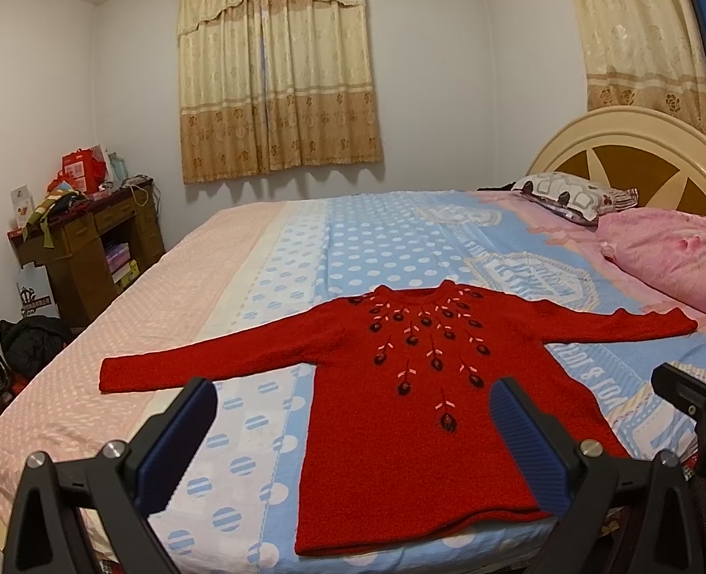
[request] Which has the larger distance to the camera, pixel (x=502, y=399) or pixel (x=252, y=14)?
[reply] pixel (x=252, y=14)
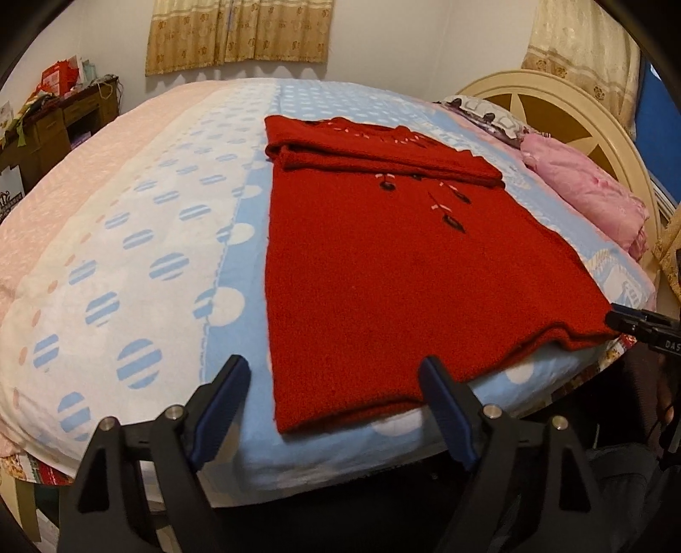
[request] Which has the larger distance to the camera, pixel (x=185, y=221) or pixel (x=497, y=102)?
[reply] pixel (x=497, y=102)
